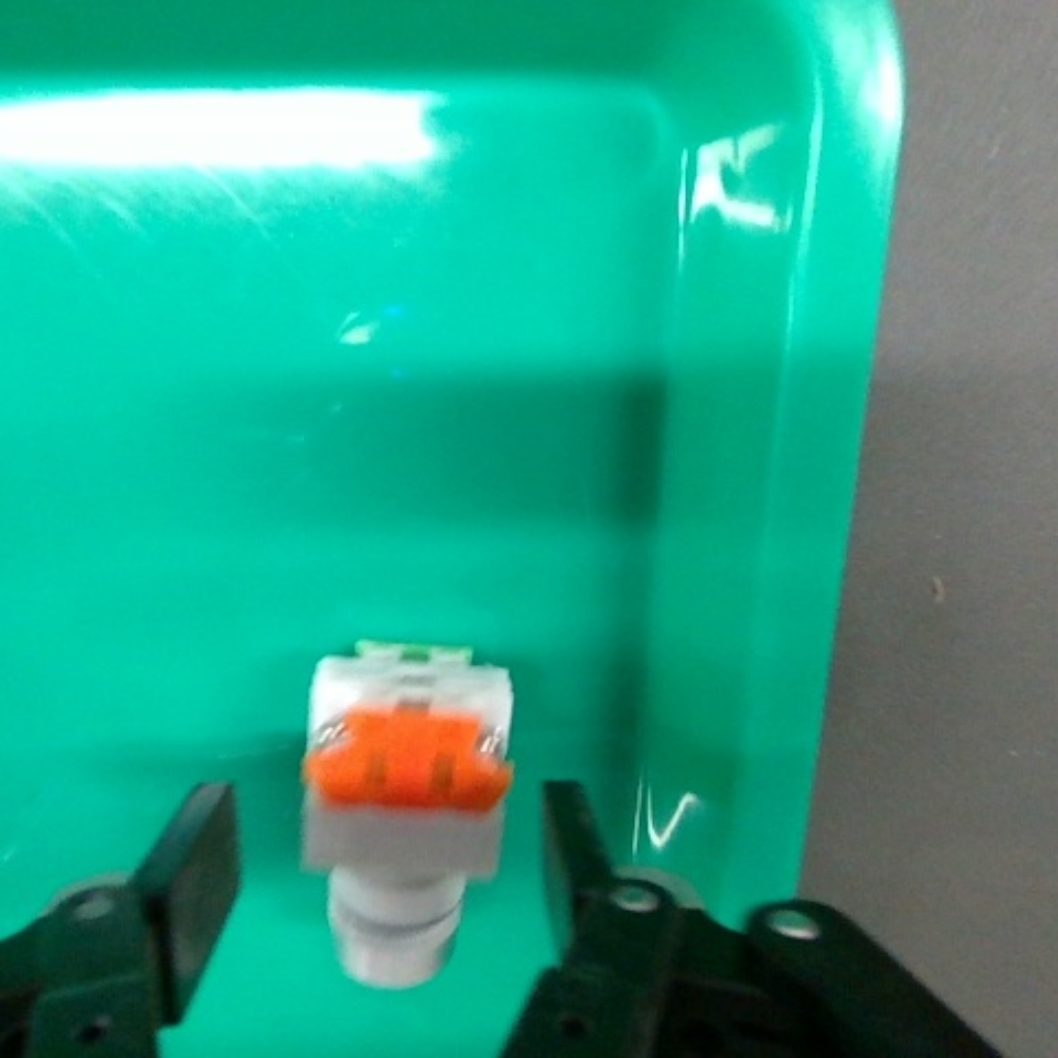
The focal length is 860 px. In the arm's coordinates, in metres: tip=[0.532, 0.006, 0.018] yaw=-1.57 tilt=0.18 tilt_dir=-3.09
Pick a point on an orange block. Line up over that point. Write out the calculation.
Orange block: at (406, 796)
Spot straight below the gripper: (389, 861)
Error right in the image: about 0.004 m
Error up in the image: about 0.018 m
Image right, in the arm's axes = (cos(yaw), sin(yaw)) = (cos(-1.57), sin(-1.57)) = (0.001, -1.000)
Image up, in the arm's axes = (-sin(yaw), cos(yaw)) = (1.000, 0.001)
Move = error right * image right + error up * image up = 0.004 * (0.001, -1.000) + 0.018 * (1.000, 0.001) = (0.018, -0.004) m
Target = tip + move = (0.532, 0.006) + (0.018, -0.004) = (0.550, 0.002) m
Distance to move = sqrt(0.018^2 + (-0.004)^2) = 0.018 m
Lined up to begin with (within 0.02 m)? 0.018 < 0.02, so yes
